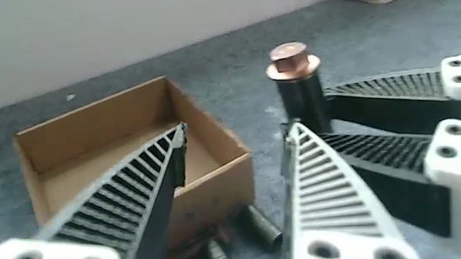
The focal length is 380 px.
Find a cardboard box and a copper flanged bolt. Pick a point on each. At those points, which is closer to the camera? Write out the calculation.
Cardboard box: pixel (66, 151), depth ≈ 37.5 cm
Copper flanged bolt: pixel (293, 63), depth ≈ 14.9 cm
Compare the depths: 14.9 < 37.5
Answer: copper flanged bolt
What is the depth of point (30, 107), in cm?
47.7
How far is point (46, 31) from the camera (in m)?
0.467
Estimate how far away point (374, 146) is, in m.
0.138
